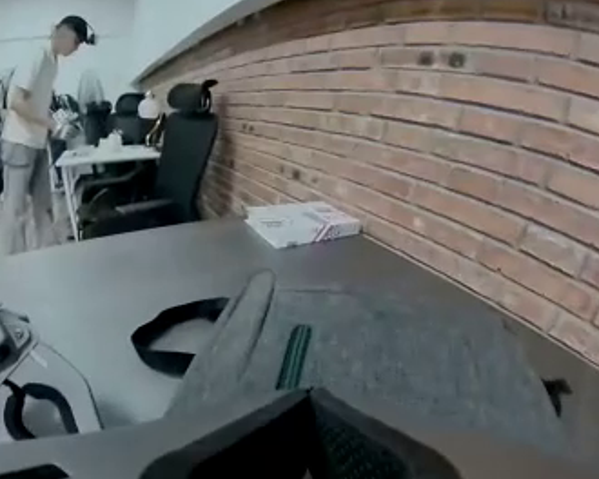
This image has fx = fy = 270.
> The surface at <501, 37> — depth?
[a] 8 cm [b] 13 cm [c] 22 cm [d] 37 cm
d
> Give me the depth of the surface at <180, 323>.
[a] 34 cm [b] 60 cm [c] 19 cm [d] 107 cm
a
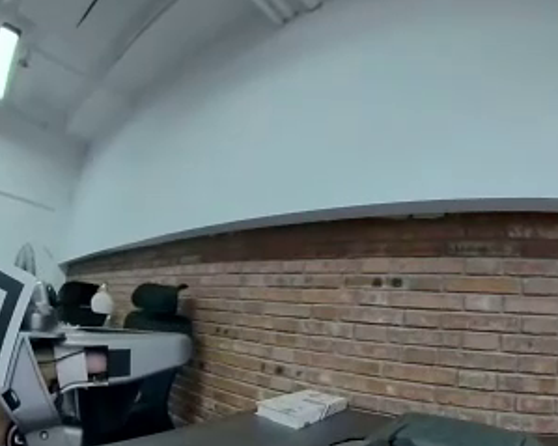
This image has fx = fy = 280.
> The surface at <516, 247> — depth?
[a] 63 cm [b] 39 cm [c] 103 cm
a
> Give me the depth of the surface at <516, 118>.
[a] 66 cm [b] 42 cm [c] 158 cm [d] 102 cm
a
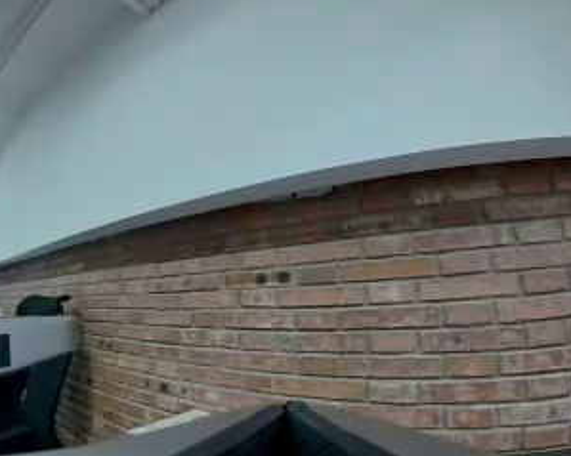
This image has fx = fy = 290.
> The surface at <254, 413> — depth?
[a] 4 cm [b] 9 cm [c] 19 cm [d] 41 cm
b
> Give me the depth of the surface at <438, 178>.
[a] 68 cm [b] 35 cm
a
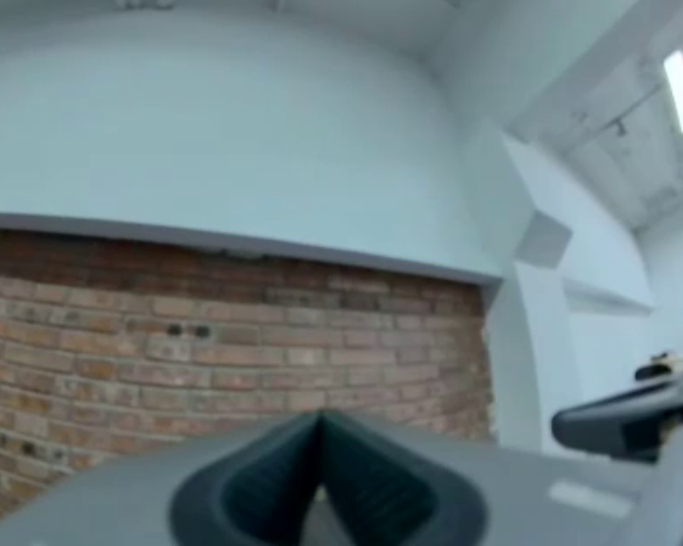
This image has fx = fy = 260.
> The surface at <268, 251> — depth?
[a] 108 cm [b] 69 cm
b
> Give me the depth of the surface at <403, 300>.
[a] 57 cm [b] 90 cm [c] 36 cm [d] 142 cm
b
